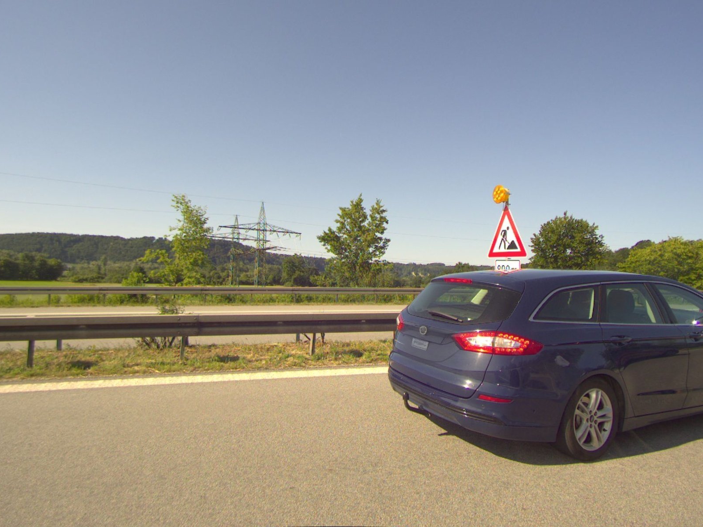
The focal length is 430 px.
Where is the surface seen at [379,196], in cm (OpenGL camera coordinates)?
(178, 410, -2792)

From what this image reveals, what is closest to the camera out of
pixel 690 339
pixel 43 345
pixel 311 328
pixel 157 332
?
pixel 690 339

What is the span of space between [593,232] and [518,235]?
107 feet

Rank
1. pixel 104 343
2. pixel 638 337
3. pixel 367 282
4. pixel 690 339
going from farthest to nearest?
pixel 367 282 → pixel 104 343 → pixel 690 339 → pixel 638 337

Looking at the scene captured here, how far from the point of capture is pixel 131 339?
7247mm

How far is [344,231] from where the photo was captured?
86.1ft

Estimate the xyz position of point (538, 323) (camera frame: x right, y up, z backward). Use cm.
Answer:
(144, -45, -339)

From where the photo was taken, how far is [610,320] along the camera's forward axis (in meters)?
3.81

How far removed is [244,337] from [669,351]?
26.4 ft

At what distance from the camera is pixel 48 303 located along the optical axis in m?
16.6

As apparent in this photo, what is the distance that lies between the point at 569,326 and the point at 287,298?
1942 centimetres

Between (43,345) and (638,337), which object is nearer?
(638,337)

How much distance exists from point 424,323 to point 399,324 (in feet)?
1.22

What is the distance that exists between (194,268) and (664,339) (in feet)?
72.2

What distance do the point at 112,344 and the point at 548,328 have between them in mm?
7640

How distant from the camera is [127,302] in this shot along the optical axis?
57.3ft

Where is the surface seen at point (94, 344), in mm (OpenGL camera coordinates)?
(-4740, -1442, -7825)

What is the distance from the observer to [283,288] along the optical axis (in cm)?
1969

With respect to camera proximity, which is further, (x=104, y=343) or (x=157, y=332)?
(x=104, y=343)

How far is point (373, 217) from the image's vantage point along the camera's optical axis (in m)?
27.9

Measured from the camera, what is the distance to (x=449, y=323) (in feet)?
11.5

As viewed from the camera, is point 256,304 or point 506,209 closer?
point 506,209

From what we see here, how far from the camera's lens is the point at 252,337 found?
10.0 meters
